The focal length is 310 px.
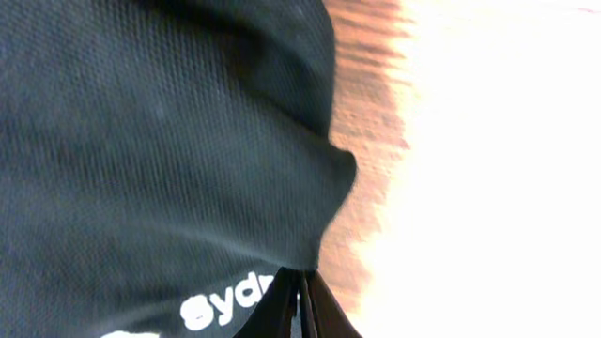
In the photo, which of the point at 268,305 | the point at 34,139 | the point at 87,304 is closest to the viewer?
the point at 268,305

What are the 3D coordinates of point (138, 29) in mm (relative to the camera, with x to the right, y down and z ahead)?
(-40, -35, 76)

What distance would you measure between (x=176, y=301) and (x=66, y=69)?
0.084m

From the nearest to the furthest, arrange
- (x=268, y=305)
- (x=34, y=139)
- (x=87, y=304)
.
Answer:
(x=268, y=305)
(x=34, y=139)
(x=87, y=304)

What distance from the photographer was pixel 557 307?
0.337 ft

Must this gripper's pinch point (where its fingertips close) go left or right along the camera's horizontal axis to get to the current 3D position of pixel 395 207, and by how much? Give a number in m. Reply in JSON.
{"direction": "right", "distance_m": 0.032}

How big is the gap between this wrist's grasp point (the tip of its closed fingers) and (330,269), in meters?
0.025

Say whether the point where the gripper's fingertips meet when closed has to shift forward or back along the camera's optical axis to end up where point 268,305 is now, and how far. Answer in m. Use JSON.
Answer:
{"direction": "back", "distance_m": 0.029}

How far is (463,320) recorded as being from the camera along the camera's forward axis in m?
0.113

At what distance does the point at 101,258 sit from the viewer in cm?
10.1

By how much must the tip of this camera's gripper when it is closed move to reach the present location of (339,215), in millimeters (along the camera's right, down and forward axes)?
(15, -19, 10)

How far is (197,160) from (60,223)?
0.164 ft

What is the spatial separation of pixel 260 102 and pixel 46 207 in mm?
74

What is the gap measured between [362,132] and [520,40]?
4.4cm

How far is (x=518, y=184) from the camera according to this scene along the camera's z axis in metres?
0.088

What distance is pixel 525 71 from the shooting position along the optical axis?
75mm

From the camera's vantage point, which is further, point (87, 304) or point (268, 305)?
point (87, 304)

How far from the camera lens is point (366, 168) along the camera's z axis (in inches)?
3.74

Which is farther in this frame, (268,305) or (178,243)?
(178,243)

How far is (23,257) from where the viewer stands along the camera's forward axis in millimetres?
98

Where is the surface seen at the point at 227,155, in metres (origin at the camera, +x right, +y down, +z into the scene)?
(-0.020, -0.004, 0.087)

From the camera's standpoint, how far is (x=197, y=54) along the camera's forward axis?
0.078 metres

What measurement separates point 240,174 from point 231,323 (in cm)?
6.3

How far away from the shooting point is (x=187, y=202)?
9.2 centimetres

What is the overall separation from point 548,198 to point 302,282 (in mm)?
75

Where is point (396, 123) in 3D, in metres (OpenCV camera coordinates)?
(0.028, -0.013, 0.087)

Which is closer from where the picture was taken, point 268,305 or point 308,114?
point 268,305
